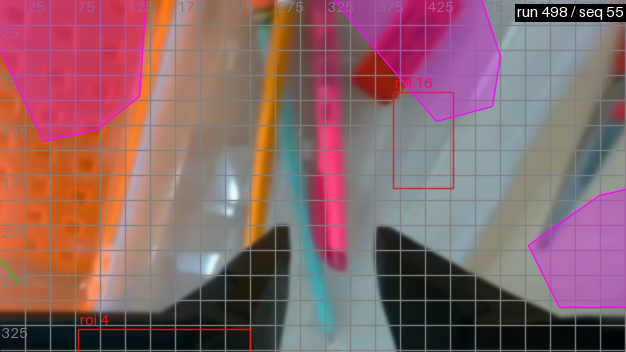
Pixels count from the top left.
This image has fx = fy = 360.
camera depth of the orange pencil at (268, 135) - 14.8 centimetres
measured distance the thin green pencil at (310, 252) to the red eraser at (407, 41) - 11.2 centimetres
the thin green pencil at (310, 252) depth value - 19.0 centimetres
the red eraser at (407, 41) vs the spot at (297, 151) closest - the red eraser at (407, 41)
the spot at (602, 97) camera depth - 17.7 centimetres
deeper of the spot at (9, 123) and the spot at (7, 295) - the spot at (7, 295)
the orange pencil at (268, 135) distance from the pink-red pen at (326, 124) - 2.5 centimetres
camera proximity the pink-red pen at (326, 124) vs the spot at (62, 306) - the pink-red pen at (326, 124)
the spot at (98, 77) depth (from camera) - 14.9 centimetres
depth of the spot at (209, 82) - 15.6 centimetres
